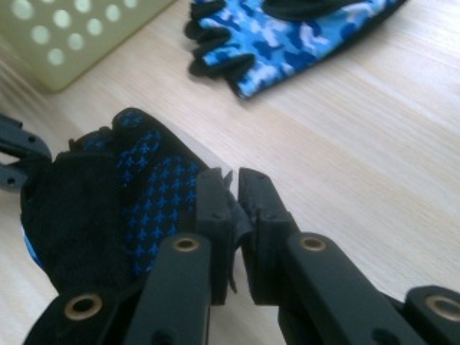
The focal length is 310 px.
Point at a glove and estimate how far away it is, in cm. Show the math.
Pixel: (108, 197)
Edges: (35, 259), (187, 149)
Apparent size = √((187 − 35)² + (259 − 149)²) = 188 px
Actual size ≈ 7.7 cm
Distance = focal length × actual size / apparent size = 310 × 7.7 / 188 = 12.7 cm
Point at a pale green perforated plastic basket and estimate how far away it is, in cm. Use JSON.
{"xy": [62, 32], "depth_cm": 17.9}
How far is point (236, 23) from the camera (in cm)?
19.3
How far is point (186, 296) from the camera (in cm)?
5.4
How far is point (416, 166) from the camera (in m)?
0.141
